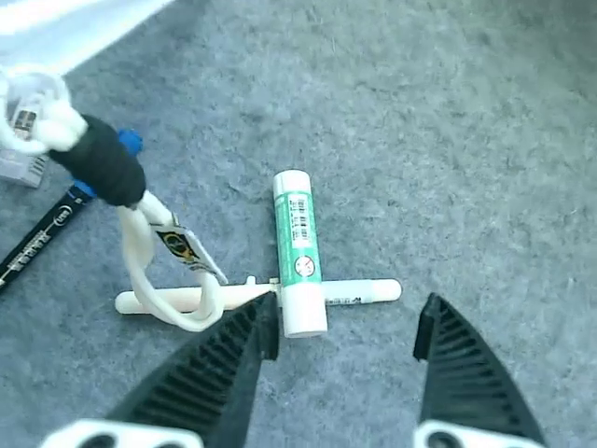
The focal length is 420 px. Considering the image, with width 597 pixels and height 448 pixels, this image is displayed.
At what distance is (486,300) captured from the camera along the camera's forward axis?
21.3 cm

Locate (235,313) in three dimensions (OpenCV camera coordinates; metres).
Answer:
(-0.020, 0.024, 0.113)

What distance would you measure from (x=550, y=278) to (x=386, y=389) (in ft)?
0.332

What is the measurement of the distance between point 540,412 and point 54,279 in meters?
0.249

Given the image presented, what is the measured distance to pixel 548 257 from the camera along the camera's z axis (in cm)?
21.8

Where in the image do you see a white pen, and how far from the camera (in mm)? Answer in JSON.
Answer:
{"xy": [187, 300], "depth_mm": 203}

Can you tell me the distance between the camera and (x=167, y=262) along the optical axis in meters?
0.215

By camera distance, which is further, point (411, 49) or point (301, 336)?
point (411, 49)

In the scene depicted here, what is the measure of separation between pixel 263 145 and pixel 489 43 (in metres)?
0.142

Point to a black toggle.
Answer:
(102,161)

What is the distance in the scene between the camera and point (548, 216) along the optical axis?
22.2 centimetres

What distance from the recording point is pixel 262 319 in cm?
11.3

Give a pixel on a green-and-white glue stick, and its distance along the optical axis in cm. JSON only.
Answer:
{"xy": [300, 250], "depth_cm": 19.8}

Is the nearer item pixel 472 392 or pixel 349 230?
pixel 472 392

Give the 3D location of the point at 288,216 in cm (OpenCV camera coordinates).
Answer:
(-1.0, -0.4, 20.4)

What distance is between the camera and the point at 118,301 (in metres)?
0.204

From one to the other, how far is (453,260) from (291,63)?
0.139 metres

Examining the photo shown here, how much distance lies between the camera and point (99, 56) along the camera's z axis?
238 millimetres

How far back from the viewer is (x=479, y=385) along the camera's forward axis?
9.0 cm

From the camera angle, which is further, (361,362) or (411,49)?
(411,49)
